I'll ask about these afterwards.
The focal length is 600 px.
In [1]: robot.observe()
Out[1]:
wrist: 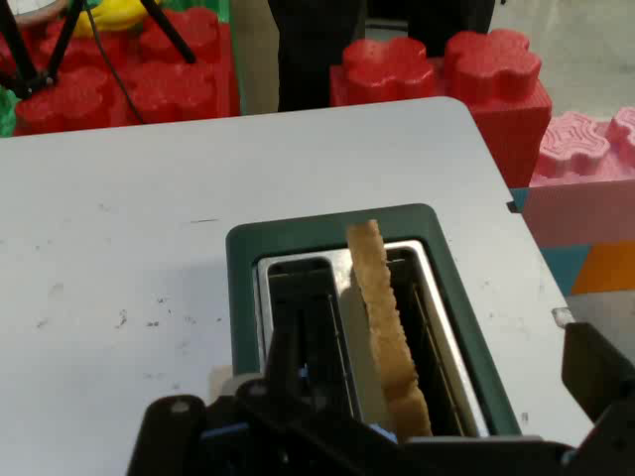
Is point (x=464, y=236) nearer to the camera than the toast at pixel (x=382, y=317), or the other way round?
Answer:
Closer: the toast at pixel (x=382, y=317)
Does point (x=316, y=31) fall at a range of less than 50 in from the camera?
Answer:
Yes.
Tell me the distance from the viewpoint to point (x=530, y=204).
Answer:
It's about 39 in away.
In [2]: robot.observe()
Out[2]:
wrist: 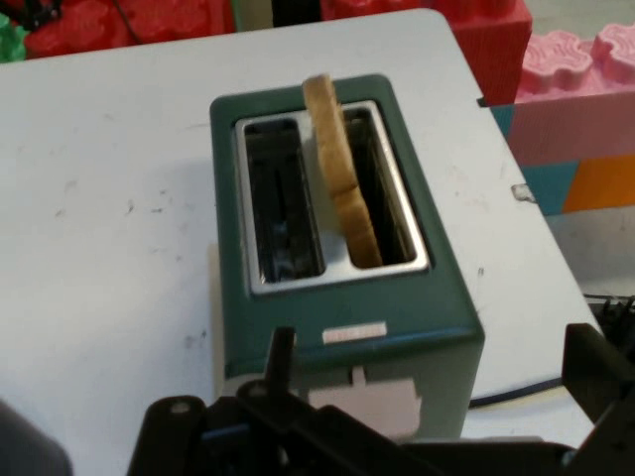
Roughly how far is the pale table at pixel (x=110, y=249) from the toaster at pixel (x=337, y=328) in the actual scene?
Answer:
Roughly 13 in.
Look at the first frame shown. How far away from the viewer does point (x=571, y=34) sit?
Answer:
Maybe 76 in.
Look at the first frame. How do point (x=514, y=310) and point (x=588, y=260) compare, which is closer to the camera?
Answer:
Point (x=514, y=310), I think.
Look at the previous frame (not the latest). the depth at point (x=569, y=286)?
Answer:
47 in or so.
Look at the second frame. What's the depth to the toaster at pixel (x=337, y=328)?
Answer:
About 11 in from the camera.
